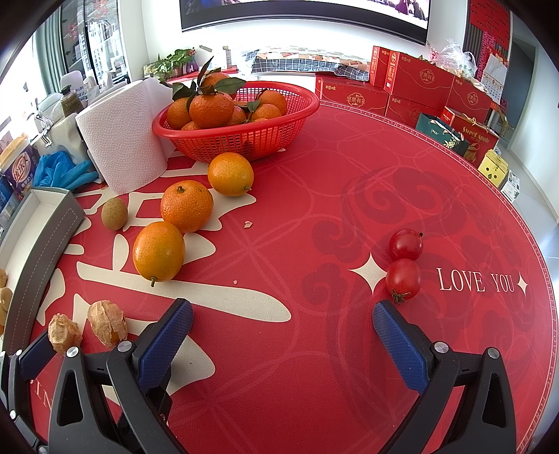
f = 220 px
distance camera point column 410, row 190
roughly 0.178 m
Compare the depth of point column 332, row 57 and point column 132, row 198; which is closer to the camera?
point column 132, row 198
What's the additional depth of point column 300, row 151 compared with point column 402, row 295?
roughly 0.104 m
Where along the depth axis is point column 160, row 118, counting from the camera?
roughly 0.167 m
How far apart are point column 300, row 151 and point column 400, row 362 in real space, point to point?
roughly 0.200 m
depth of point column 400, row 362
roughly 0.070 m
